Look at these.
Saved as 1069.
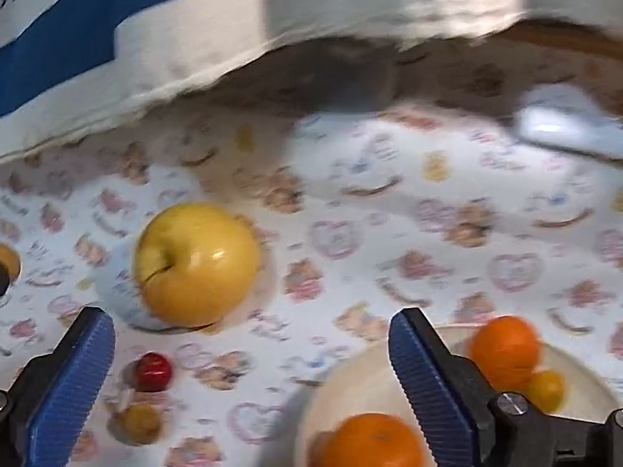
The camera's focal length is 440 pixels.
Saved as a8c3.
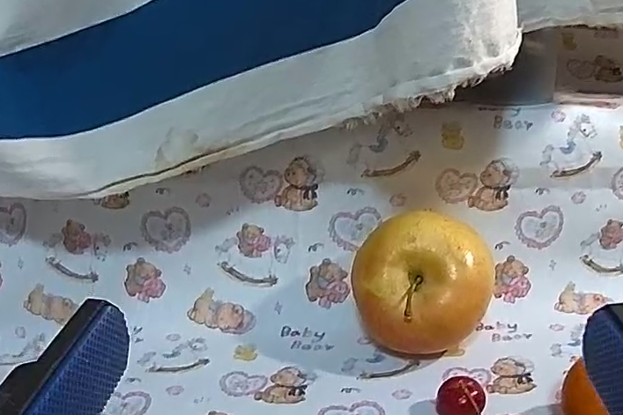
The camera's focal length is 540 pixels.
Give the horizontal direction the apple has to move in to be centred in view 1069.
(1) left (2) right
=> (2) right
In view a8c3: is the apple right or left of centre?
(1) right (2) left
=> (1) right
